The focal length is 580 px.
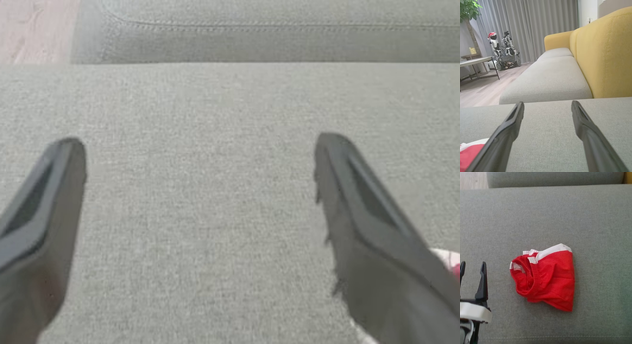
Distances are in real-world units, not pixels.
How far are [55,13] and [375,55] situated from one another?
3.283 ft

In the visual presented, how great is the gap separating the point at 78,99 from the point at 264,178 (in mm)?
152

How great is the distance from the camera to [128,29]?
619mm

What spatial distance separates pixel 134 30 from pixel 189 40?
2.45 inches

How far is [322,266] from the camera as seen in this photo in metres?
0.279

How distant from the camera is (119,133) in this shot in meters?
0.358

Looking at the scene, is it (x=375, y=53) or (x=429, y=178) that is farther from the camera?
(x=375, y=53)

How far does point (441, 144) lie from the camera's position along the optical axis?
14.45 inches

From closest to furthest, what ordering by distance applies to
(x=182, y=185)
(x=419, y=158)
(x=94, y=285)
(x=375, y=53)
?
(x=94, y=285) → (x=182, y=185) → (x=419, y=158) → (x=375, y=53)

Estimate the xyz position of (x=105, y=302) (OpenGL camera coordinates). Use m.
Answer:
(-0.054, -0.056, -0.255)

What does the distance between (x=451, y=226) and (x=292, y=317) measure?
0.341 feet

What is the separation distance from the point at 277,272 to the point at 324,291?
0.072 feet

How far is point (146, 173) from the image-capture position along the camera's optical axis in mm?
325

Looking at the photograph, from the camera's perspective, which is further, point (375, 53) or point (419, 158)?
point (375, 53)

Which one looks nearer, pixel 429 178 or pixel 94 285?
pixel 94 285

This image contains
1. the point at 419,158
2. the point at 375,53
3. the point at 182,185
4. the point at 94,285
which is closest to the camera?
the point at 94,285

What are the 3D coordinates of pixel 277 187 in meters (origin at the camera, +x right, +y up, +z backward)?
(0.026, -0.007, -0.323)

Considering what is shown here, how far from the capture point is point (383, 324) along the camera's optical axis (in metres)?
0.085

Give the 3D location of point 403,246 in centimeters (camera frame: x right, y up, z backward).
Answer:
(2.4, -1.0, -8.3)

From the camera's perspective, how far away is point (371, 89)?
1.420 feet

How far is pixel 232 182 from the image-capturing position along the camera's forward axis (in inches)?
12.77

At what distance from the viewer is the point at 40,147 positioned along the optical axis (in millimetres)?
342

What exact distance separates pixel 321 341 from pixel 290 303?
0.069ft
